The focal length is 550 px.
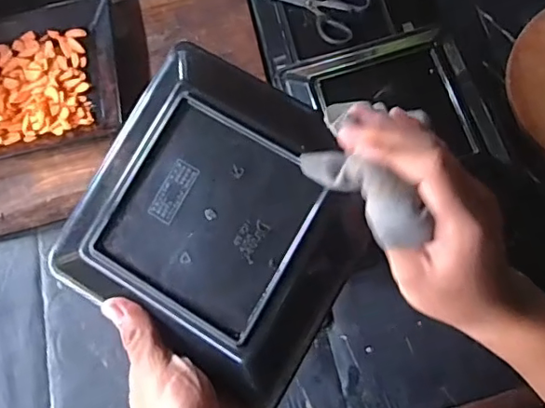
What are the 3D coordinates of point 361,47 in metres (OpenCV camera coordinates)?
(0.097, -0.169, 0.568)

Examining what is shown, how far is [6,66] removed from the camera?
0.700 metres

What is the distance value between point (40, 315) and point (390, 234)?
474 mm

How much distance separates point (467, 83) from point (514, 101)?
141mm

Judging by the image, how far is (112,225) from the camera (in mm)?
394

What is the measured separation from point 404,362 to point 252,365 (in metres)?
0.264

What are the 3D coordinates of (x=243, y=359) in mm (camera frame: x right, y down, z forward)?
(-17, 99, 373)

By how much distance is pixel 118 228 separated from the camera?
39.2 cm

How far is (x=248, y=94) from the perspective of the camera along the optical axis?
1.278 feet

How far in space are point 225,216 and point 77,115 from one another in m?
0.375

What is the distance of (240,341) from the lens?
0.368 m

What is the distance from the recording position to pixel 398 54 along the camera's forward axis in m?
0.536

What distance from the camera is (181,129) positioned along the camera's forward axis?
39.1 centimetres

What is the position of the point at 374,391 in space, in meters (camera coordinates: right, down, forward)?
(0.108, 0.192, 0.579)

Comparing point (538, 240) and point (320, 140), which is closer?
point (320, 140)

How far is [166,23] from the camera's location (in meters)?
0.700

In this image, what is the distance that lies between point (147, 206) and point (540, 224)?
46.3 centimetres

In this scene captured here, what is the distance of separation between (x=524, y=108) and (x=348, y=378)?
36.4 centimetres

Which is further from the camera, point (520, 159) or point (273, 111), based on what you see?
point (520, 159)

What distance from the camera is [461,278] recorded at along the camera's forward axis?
0.333 meters
